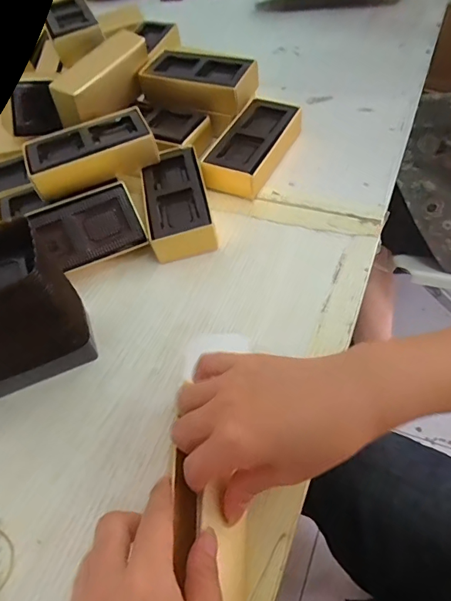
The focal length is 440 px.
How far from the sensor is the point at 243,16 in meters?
0.653

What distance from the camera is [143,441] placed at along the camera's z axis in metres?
0.304

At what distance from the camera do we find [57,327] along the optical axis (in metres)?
0.296

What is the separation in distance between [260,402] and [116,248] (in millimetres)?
218

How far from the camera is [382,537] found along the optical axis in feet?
1.381

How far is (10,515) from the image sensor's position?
287mm

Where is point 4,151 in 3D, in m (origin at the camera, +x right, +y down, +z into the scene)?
(-0.233, -0.157, 0.464)

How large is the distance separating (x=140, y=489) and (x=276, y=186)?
0.293 meters

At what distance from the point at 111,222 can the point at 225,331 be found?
14.1 centimetres

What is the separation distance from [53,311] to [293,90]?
40.5cm

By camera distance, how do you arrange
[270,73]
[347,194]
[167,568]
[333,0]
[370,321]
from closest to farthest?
[167,568]
[347,194]
[270,73]
[333,0]
[370,321]

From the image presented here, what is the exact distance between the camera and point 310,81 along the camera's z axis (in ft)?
1.734

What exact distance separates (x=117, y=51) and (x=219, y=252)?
10.36 inches

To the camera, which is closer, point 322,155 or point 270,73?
point 322,155

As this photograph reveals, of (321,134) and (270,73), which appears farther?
(270,73)

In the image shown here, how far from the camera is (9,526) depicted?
284 mm

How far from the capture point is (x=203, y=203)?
1.267 feet

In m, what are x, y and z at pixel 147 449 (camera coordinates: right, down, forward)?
(-0.053, 0.102, 0.300)

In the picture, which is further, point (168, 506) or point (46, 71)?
point (46, 71)

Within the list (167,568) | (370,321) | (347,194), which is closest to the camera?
(167,568)

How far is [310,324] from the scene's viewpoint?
1.117 ft

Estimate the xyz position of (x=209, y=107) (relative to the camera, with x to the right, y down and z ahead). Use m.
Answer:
(-0.017, -0.201, 0.458)

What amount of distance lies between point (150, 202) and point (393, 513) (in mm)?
377
